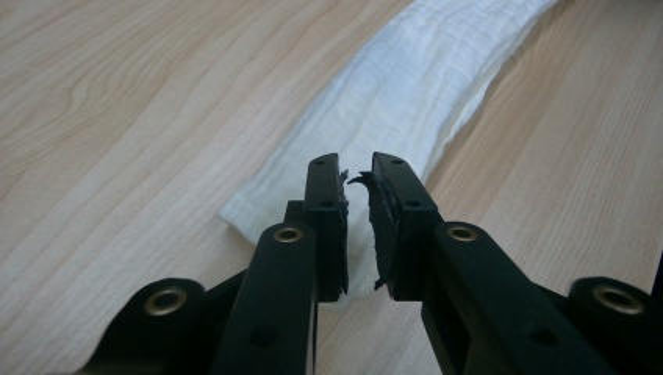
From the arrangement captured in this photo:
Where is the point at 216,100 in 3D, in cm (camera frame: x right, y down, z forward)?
(-6.1, -4.6, 17.9)

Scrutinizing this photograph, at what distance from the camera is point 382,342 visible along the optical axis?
13.7 centimetres

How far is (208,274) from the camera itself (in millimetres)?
141

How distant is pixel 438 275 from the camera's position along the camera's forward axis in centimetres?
7.1

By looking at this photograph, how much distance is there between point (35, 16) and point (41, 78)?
4.7 centimetres

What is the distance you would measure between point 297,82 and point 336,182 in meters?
0.115

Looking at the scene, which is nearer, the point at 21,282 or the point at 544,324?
the point at 544,324

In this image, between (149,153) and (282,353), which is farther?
(149,153)

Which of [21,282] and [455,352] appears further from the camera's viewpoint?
[21,282]

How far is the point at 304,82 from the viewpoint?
0.191m

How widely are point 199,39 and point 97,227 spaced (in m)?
0.118

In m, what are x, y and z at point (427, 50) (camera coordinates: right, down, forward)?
(0.052, -0.074, 0.184)

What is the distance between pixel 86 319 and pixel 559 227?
0.704 feet

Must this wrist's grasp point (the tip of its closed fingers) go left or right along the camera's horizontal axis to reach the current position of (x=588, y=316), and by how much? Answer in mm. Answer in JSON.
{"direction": "right", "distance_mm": 33}

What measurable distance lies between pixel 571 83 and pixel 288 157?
7.53 inches

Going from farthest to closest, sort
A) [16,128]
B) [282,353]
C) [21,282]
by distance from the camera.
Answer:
[16,128] > [21,282] > [282,353]

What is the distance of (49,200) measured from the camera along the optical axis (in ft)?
0.481

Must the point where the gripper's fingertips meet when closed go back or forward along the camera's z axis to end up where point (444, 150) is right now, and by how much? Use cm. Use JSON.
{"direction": "forward", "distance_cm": 6.9}

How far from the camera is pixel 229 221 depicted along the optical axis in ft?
0.481

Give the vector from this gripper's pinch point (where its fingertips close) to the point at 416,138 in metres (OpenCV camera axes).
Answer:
(0.031, -0.026, 0.052)

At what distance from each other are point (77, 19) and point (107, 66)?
0.041m

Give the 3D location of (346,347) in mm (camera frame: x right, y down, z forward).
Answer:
(6, 64, 135)

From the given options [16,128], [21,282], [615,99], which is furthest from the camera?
[615,99]

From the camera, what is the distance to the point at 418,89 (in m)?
0.174

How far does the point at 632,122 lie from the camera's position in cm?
20.7

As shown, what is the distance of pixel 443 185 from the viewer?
0.172 m

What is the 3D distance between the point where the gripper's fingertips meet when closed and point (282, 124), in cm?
8.3
